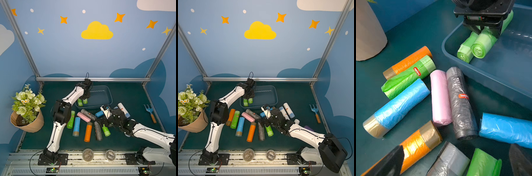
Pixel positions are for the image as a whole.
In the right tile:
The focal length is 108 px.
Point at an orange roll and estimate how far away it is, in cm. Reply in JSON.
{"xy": [417, 145], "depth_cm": 19.9}
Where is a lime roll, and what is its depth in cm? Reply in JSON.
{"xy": [481, 170], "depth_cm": 16.4}
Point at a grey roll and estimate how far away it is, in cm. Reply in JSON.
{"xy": [446, 170], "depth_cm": 16.9}
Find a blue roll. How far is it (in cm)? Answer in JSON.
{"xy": [523, 133], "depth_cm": 17.9}
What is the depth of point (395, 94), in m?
0.285
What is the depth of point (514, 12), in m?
0.326
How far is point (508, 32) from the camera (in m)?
0.366
